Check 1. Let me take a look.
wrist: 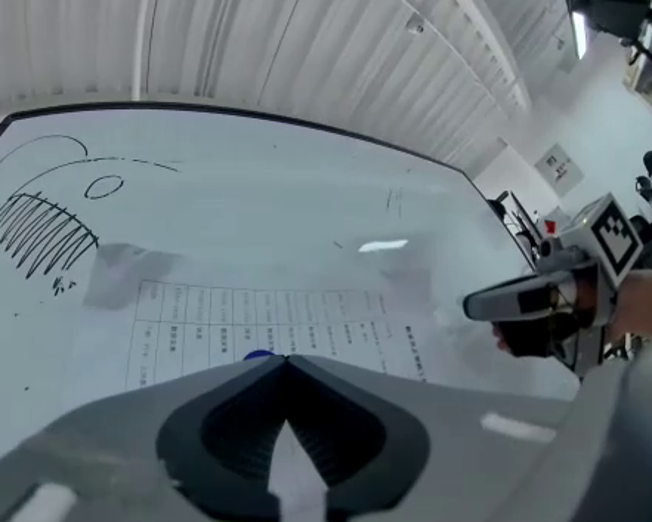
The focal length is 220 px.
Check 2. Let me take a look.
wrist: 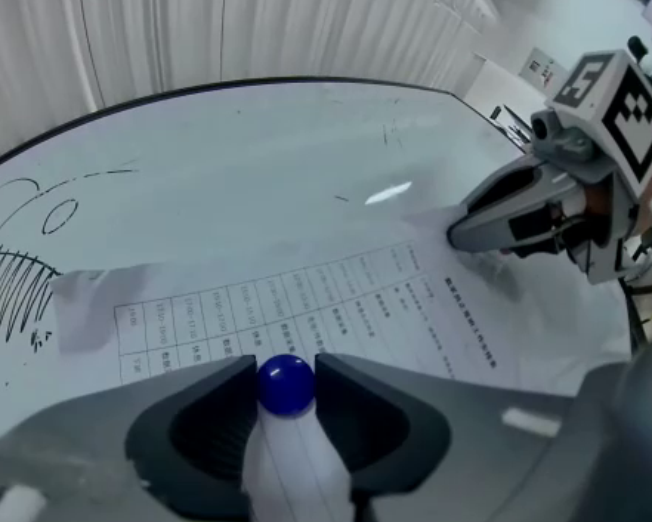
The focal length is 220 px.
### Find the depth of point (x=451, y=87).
I'd estimate 248.0 cm.

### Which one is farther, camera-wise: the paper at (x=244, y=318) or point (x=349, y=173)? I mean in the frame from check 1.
That's point (x=349, y=173).

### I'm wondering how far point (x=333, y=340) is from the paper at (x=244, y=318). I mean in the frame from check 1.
Roughly 6.7 cm.

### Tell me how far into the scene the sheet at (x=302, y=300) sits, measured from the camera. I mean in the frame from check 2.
Maybe 12.6 cm.

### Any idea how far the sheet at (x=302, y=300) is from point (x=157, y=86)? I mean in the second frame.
Around 143.8 cm, point to point.

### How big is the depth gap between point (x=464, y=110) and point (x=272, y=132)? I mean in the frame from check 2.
30.6 cm more distance.

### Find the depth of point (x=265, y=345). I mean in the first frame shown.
Maybe 13.8 cm.

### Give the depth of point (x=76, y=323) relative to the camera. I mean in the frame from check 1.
About 7.9 cm.

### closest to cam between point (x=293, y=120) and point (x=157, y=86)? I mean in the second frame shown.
Point (x=293, y=120) is closer to the camera.

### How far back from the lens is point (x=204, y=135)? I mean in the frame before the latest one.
Maybe 21.2 cm.

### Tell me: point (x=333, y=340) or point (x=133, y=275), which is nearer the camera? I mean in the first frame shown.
Point (x=133, y=275) is closer to the camera.

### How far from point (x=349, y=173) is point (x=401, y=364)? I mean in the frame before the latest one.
Straight line: 24.7 cm.

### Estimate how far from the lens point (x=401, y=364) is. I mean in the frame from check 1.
18.4 cm from the camera.

